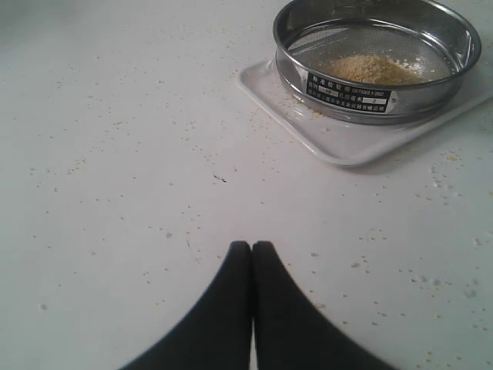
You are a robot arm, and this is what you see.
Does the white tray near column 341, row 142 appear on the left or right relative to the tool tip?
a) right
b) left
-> a
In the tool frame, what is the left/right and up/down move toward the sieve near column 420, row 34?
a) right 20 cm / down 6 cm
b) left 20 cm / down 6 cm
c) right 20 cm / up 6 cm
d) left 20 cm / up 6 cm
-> c
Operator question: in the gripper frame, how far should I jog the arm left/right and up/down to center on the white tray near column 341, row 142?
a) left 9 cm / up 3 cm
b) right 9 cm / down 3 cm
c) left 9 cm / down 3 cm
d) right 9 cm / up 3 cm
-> b
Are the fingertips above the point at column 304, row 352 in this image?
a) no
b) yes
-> b
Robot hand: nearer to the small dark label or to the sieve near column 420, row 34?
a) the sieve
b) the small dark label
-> b
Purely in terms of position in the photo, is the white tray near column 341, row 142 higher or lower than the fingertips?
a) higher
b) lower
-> a
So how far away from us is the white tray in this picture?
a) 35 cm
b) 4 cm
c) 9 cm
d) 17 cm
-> a
